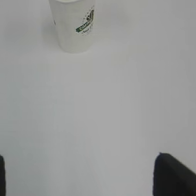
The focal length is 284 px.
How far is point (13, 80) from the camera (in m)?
0.472
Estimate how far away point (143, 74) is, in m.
0.459
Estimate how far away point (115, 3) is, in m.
0.586
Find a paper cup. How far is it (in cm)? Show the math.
Position in the image: (72, 10)
Edge pixels: (51, 12), (94, 12)
Size in pixels = 94 - 51 = 43 px
Actual size ≈ 6.8 cm
Depth = focal length * actual size / size in pixels = 284 * 6.8 / 43 = 44.9 cm
